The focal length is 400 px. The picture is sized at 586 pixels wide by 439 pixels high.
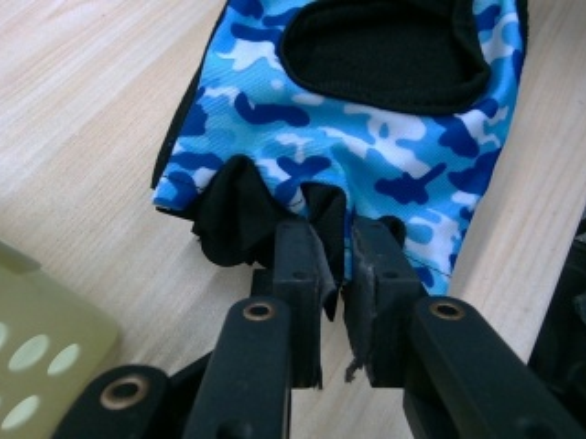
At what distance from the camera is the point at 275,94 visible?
8.9cm

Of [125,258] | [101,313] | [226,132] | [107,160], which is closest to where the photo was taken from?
[226,132]

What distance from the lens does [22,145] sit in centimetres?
16.6

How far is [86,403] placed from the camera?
0.053 metres

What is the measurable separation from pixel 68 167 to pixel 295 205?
115mm

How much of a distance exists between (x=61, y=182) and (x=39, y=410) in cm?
8.7

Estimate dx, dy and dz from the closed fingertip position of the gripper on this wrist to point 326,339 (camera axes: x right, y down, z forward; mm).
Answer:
(0, 30, 11)

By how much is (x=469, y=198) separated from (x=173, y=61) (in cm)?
15.0

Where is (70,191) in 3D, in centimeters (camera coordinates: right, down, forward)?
(-8.7, -1.1, 15.5)

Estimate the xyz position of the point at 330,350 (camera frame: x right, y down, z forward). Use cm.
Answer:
(1.2, 4.1, 12.4)

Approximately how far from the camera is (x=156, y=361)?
4.93 inches

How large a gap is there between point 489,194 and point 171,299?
0.121 m

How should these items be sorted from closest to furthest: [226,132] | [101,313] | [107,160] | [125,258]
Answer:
[226,132], [101,313], [125,258], [107,160]

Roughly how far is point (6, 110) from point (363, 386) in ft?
0.613

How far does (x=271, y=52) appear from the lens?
0.091 m

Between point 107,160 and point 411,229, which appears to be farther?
point 107,160

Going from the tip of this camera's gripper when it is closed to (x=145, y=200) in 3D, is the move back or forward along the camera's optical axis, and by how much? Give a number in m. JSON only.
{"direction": "forward", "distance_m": 0.039}

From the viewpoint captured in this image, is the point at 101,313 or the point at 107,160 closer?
the point at 101,313

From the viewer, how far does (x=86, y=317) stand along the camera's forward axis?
0.106m

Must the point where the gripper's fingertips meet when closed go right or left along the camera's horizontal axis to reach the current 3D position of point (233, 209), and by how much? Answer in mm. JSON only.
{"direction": "left", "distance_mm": 25}

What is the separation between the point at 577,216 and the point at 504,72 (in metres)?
0.077

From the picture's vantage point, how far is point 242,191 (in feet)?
0.301

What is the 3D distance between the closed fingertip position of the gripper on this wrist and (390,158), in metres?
0.033

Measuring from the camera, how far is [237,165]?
91 millimetres

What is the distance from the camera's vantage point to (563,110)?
163 mm

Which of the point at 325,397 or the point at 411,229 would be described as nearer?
the point at 411,229

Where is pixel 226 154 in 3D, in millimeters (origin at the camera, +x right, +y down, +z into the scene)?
(-15, -15, 91)
